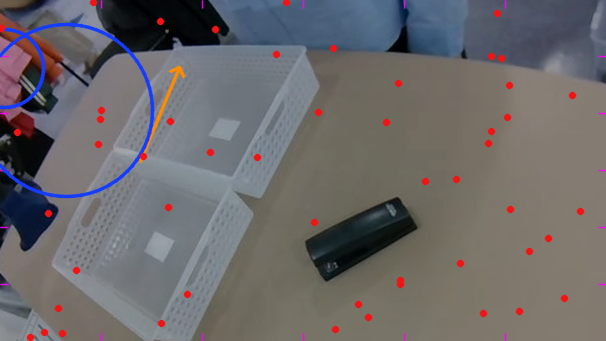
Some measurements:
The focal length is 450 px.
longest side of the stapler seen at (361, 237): 11.3 cm.
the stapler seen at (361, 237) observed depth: 45.7 cm.
